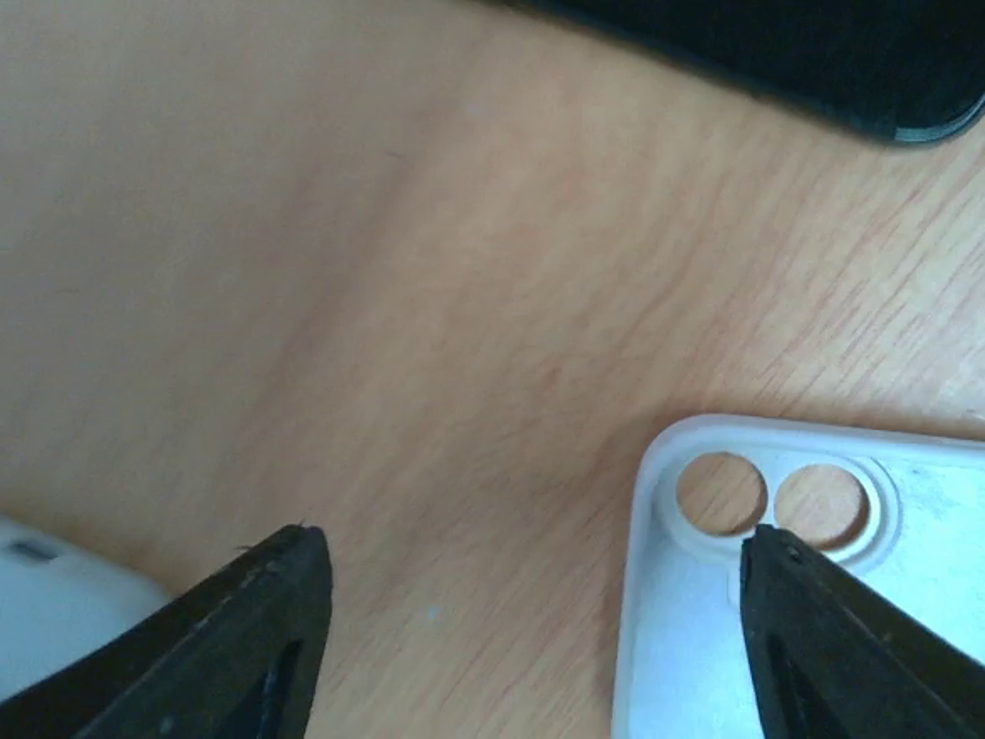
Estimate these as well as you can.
Estimate the gripper-frame move that brings the fingertips to the phone @ (893, 34). In millimeters, please. No need to be exact. Return JSON. Positive means left and up and forward. Answer: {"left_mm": -57, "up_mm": 69, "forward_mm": 46}
